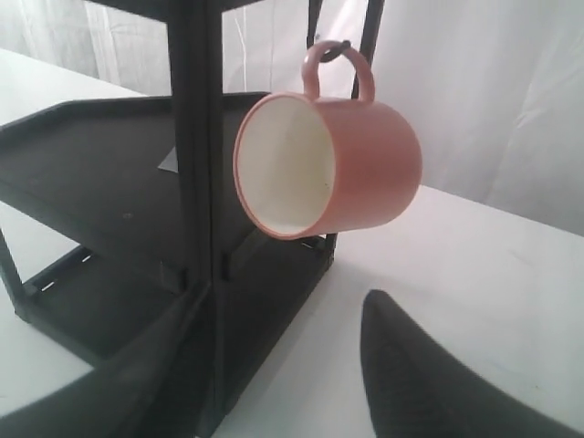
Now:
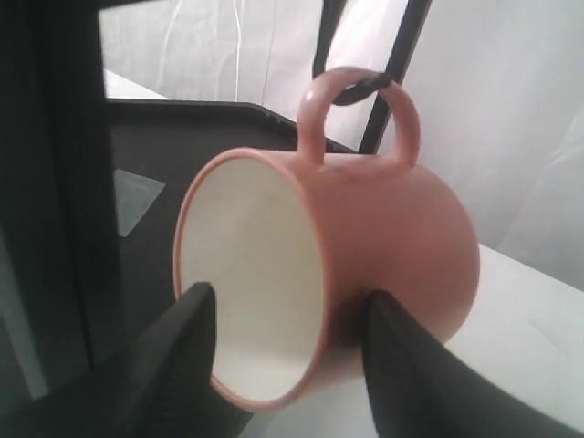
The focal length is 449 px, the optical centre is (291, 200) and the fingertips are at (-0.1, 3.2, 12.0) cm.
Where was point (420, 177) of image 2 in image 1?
[378, 107]
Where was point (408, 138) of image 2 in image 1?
[367, 85]
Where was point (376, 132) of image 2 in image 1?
[356, 94]
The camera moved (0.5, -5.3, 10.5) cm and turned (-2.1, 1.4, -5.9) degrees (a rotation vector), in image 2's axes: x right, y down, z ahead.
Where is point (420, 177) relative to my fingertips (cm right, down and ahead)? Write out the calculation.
Match in image 1: (378, 107)
Lens distortion: small
Corrected for the turn = (378, 107) rotated by (2.1, -1.4, 5.9) degrees = (377, 99)
Shift in y = 99 - 177 = -78 px
Pixels from centre = 99 - 200 = -101 px
Depth = (focal length * move down - pixels from centre * move ahead) / shift = (449 * (-5.3) - (-101) * 10.5) / (-78) = (-2379.7 - (-1060.5)) / (-78) = -1319.2 / (-78) = 16.9 cm
Right of the camera = (x - centre x) * depth / focal length = (420 - 291) * 16.9 / 449 = 4.9 cm
Down from the camera = (y - centre y) * depth / focal length = (177 - 200) * 16.9 / 449 = -0.9 cm
Offset = (right, down, depth) - fingertips = (4.9, -0.9, 16.9) - (-0.1, 3.2, 12.0) = (5.0, -4.1, 4.9) cm
Is that point where the fingertips would close? no
